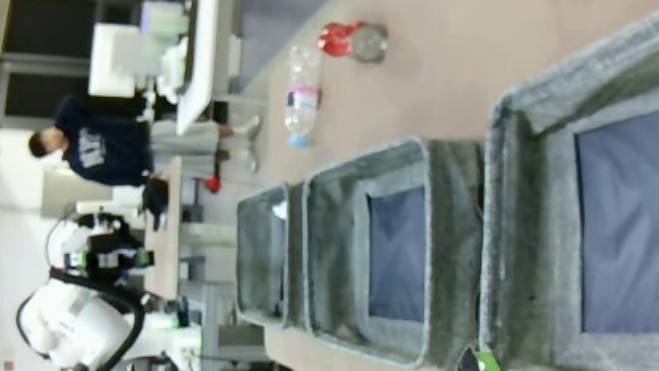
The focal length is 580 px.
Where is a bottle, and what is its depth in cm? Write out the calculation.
Position in the image: (304, 59)
Endpoints: (302, 46), (302, 146)
Apparent span = 146 − 46 = 100 px
Real span ≈ 16.9 cm
Distance from the camera = focal length × real span ÷ apparent span = 580 × 16.9 ÷ 100 = 98.0 cm
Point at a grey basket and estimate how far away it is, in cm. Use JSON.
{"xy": [445, 167], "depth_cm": 51.6}
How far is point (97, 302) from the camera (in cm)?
97.5
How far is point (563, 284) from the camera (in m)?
0.427
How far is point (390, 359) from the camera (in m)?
0.571
